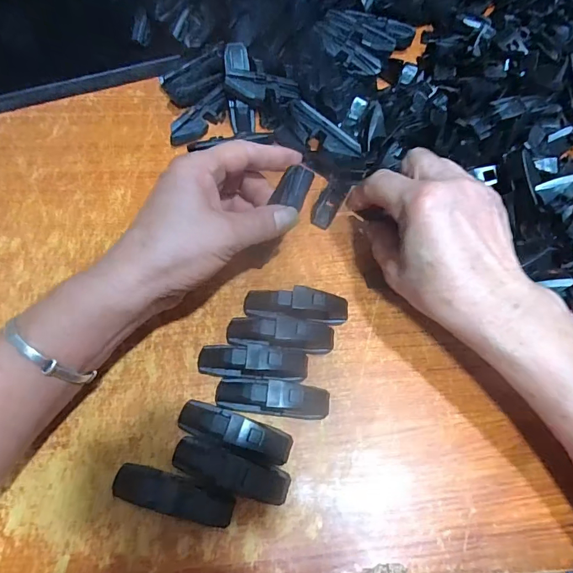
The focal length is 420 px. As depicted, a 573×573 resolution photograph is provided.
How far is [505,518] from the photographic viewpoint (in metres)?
0.270

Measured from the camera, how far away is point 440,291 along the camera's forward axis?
241mm

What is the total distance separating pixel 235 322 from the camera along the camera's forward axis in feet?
1.002

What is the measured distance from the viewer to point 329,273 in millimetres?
334

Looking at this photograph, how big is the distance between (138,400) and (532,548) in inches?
10.58

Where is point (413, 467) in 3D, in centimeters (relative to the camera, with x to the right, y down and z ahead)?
(8.4, 11.9, 27.9)

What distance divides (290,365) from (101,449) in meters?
0.133

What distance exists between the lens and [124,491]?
0.260 meters

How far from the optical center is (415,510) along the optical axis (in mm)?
270

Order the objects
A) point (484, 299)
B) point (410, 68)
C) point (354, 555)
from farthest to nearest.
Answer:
point (410, 68), point (354, 555), point (484, 299)

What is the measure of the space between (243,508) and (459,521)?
13.7 centimetres

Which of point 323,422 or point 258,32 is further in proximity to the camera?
point 258,32

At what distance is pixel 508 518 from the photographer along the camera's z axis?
27.0 cm

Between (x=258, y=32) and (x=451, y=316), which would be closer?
(x=451, y=316)

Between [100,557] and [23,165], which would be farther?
[23,165]

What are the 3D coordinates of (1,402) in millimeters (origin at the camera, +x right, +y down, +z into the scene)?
(-143, 58, 213)

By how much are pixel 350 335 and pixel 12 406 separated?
0.694 ft

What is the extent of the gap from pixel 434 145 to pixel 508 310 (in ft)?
0.590

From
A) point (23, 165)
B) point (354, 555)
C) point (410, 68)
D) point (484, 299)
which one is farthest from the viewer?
point (410, 68)

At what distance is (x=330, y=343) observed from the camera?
0.301 metres

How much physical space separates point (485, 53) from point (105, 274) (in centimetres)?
37.1

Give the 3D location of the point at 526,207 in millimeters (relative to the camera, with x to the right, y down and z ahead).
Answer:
(177, -59, 313)

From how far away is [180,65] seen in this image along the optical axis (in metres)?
0.399
